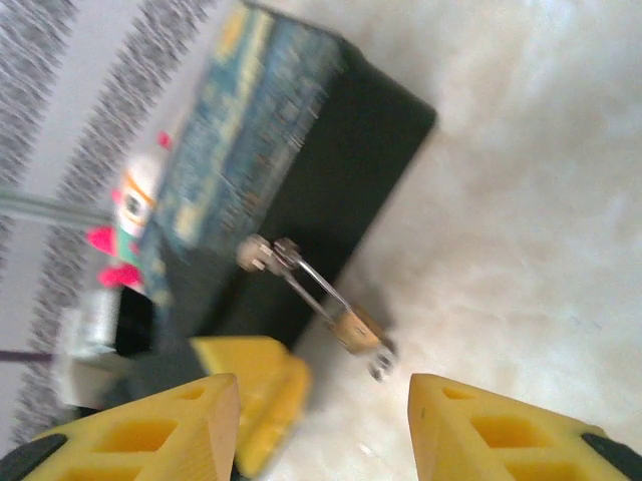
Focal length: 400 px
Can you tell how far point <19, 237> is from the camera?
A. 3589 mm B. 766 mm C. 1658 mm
B. 766 mm
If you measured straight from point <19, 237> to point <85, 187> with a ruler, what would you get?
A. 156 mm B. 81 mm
A. 156 mm
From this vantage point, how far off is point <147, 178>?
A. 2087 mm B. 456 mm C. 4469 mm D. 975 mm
B. 456 mm
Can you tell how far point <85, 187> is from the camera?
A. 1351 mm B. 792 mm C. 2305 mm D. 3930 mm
B. 792 mm
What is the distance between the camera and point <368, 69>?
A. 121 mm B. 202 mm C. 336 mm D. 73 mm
B. 202 mm
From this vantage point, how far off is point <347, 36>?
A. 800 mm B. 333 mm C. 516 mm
B. 333 mm
